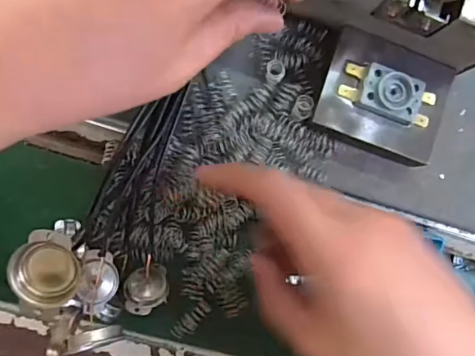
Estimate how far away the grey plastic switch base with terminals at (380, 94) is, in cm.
29.4
